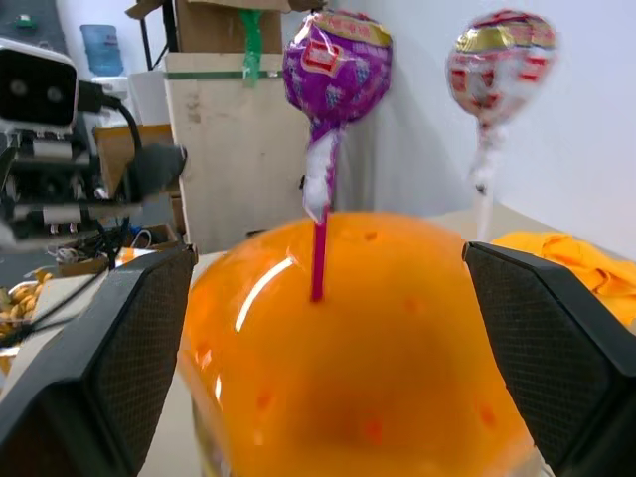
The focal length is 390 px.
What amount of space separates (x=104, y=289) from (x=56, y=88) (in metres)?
0.198

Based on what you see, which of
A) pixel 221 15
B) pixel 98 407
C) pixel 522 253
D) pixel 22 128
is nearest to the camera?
pixel 98 407

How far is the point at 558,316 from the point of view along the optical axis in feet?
0.219

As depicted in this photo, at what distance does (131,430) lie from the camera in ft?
0.212

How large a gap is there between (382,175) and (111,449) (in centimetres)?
108.5

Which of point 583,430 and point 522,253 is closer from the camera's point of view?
point 583,430

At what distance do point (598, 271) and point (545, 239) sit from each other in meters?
0.070

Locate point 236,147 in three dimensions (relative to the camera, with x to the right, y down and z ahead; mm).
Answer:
(-193, -225, 979)

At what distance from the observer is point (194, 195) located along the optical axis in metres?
0.981

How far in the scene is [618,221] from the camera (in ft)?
2.007

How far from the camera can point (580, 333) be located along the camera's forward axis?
0.063 m

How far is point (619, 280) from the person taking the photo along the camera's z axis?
46.7 centimetres

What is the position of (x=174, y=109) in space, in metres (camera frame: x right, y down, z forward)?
(-0.323, -0.297, 0.907)

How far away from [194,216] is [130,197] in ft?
2.582

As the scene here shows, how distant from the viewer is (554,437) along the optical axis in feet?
0.223

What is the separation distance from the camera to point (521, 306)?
0.078 metres

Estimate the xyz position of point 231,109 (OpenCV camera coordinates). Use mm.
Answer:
(-199, -310, 948)

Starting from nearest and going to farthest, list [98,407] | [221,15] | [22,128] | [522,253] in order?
[98,407]
[522,253]
[22,128]
[221,15]

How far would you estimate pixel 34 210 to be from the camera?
0.208 meters

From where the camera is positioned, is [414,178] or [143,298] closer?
[143,298]

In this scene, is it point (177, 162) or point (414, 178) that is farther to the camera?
point (414, 178)

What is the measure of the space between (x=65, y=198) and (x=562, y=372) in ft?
0.793
